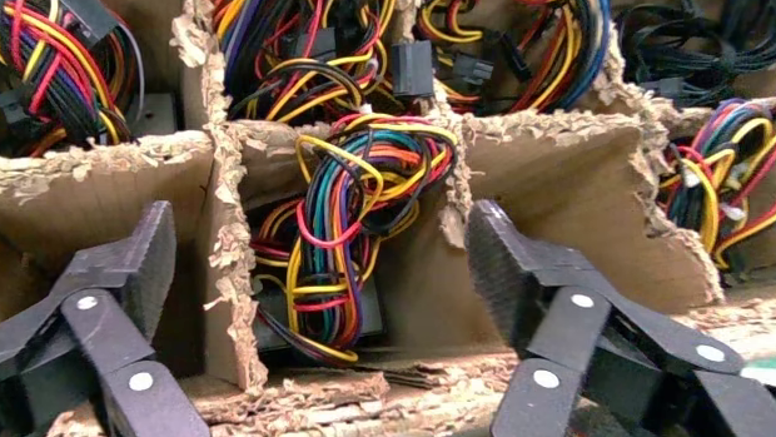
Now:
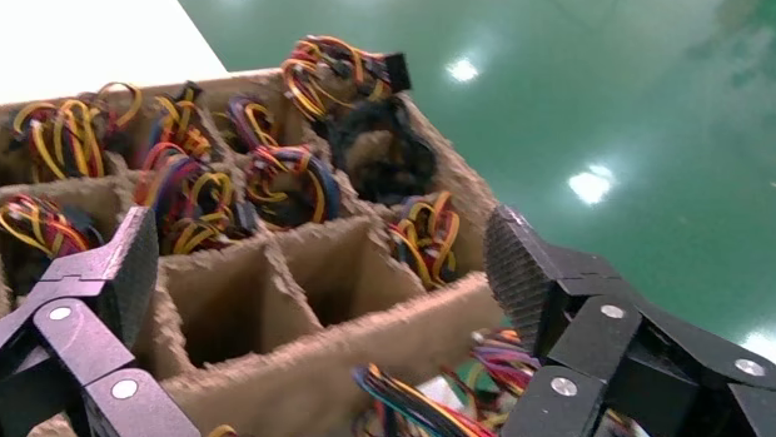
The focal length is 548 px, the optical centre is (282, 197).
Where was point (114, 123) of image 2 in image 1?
out of view
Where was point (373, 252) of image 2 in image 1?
[625, 183]
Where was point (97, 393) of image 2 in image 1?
on the gripper
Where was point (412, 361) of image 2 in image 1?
hidden
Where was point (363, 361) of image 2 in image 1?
hidden
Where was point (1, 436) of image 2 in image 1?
on the gripper
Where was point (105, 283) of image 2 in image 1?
on the gripper
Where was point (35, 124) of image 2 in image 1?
out of view
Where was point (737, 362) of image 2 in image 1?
on the gripper
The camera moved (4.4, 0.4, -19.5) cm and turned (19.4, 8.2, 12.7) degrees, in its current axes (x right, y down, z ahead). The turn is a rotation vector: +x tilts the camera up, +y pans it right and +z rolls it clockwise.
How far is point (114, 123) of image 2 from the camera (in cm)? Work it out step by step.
Match in image 1: out of view, so can't triangulate
Depth ≈ 40.5 cm
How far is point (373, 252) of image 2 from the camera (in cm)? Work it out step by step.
Match in image 1: (625, 183)
Lens distortion: small
Corrected for the turn = (625, 183) rotated by (-19.4, -8.2, -12.7) degrees = (541, 302)
Shift in x = 541 - 373 = 168 px
Pixels from centre = 541 - 282 = 259 px
Depth = (focal length × move right - pixels from centre × move ahead) / shift = (548 × 4.4 - 259 × (-19.5)) / 168 = (2411.2 - (-5050.5)) / 168 = 7461.7 / 168 = 44.4 cm
